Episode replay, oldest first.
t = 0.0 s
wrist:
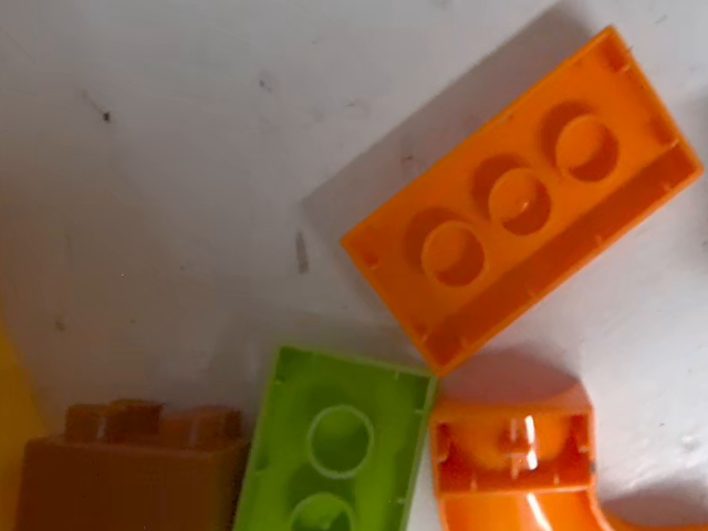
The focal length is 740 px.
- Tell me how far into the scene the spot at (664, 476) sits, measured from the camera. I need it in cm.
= 15.2
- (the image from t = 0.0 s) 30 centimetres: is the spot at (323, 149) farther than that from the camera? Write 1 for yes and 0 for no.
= 0
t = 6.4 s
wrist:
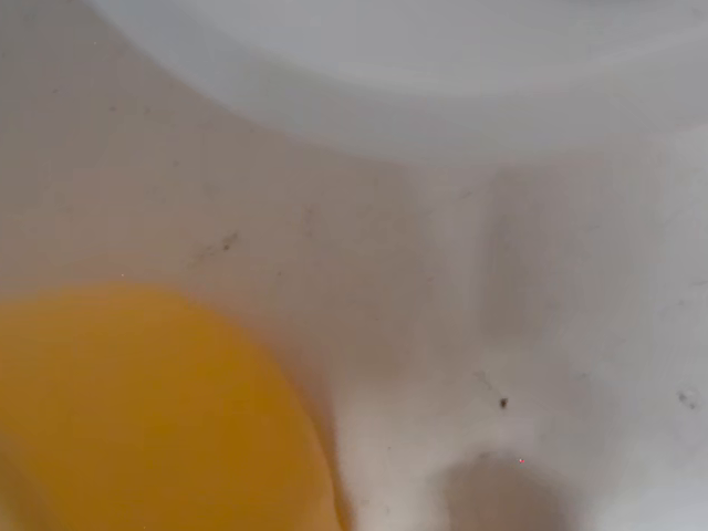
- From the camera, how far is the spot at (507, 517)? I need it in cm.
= 13.4
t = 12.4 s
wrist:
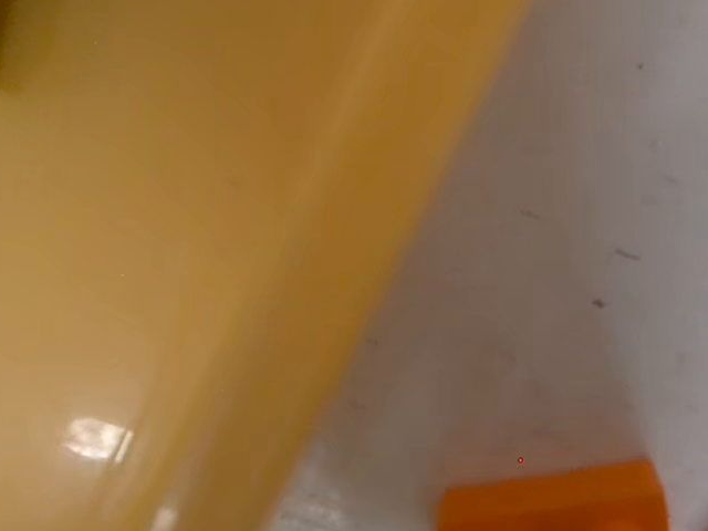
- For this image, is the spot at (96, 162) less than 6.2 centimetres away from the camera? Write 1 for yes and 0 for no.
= 0
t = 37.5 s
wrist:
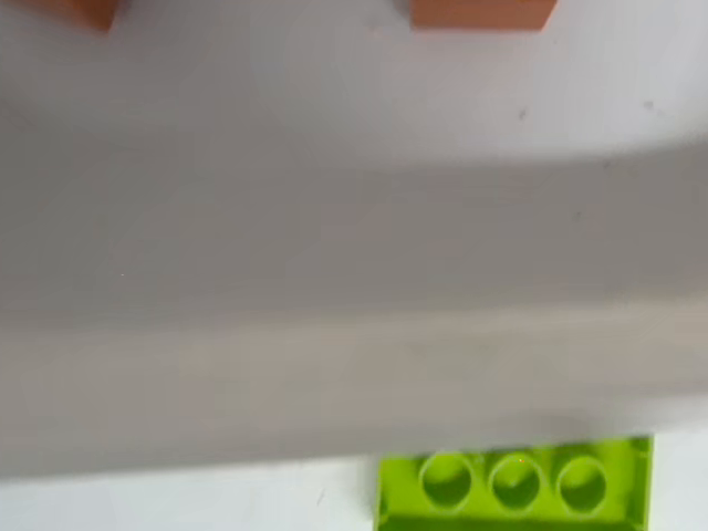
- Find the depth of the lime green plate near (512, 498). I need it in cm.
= 17.1
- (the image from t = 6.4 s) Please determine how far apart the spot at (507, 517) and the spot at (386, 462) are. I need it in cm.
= 2.5
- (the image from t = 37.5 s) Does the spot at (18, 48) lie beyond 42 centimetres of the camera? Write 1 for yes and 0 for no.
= 0
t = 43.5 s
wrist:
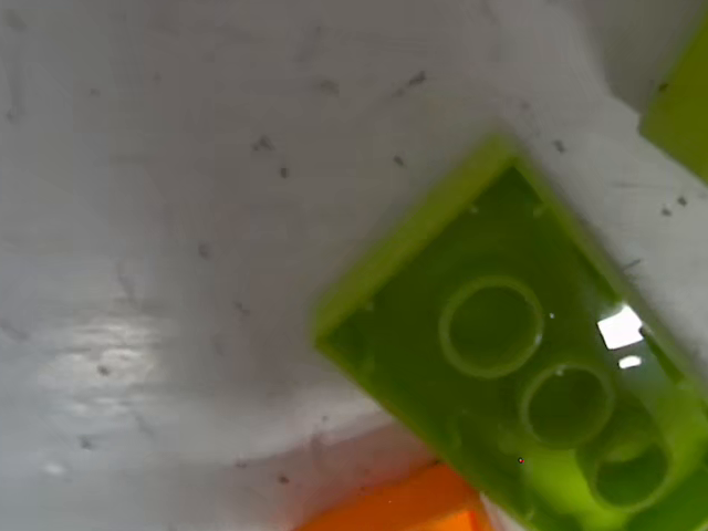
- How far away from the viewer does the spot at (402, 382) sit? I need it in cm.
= 9.5
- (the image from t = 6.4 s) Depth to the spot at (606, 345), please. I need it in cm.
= 11.8
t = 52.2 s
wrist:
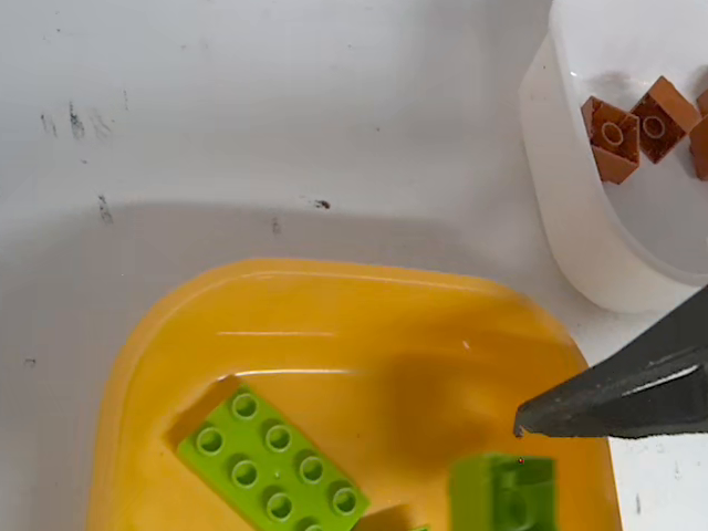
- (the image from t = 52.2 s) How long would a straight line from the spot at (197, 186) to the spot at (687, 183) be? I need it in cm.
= 26.7
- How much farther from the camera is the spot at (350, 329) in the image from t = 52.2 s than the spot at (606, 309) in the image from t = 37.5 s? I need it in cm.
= 11.2
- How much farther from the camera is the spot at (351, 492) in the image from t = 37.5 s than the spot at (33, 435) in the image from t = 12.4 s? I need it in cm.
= 6.6
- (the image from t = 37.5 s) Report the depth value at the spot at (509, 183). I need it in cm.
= 18.0
